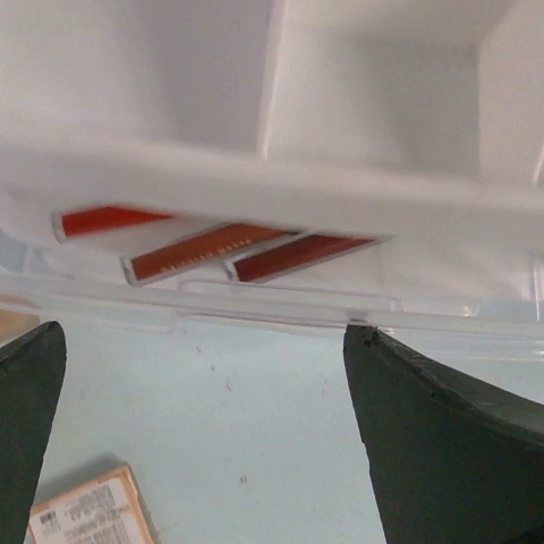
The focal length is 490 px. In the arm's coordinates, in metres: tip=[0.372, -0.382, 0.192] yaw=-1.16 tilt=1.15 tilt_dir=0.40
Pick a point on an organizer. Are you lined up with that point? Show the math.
Organizer: pixel (461, 127)
Where the gripper would land if lowered vertically: (205, 373)
Error right in the image ≈ 0.073 m
Error up in the image ≈ 0.051 m
Image right, in the arm's axes = (cos(yaw), sin(yaw)) = (cos(-1.16), sin(-1.16)) = (0.399, -0.917)
Image up, in the arm's axes = (-sin(yaw), cos(yaw)) = (0.917, 0.399)
Move = error right × image right + error up × image up = 0.073 × (0.399, -0.917) + 0.051 × (0.917, 0.399) = (0.076, -0.047) m
Target = tip + move = (0.372, -0.382) + (0.076, -0.047) = (0.448, -0.429) m
Distance to move = √(0.076² + (-0.047)²) = 0.089 m
Lined up (within 0.02 m)? 0.089 ≥ 0.02, so no
